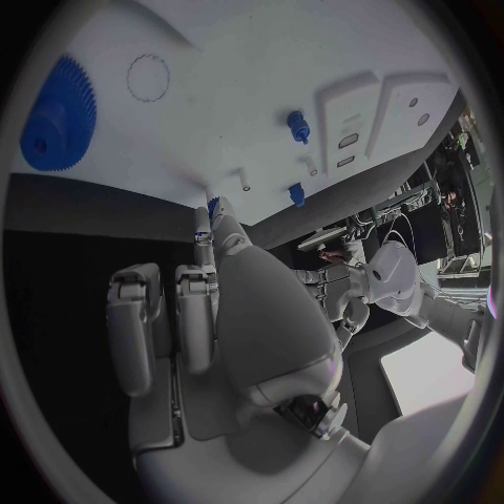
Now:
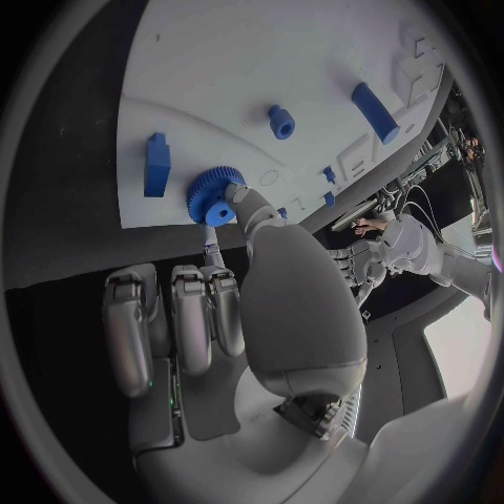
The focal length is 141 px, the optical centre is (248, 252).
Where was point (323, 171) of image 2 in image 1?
[288, 118]
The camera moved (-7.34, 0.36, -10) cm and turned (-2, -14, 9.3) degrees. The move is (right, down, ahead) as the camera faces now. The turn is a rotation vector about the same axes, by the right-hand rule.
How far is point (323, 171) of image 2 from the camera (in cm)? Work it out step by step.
Same point in image 1: (288, 118)
Lens distortion: too large to triangulate
Estimated depth ~ 17.6 cm
